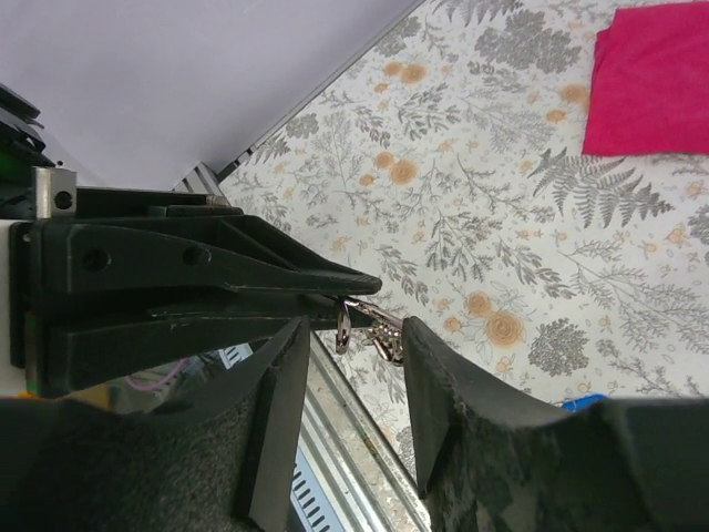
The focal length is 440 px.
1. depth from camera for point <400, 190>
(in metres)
0.607 m
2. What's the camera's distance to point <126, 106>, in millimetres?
658 mm
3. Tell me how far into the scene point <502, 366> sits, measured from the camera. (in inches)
18.6 in
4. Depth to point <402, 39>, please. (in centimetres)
71.7 cm
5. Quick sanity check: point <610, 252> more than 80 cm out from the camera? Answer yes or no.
no
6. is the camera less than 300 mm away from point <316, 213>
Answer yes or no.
no
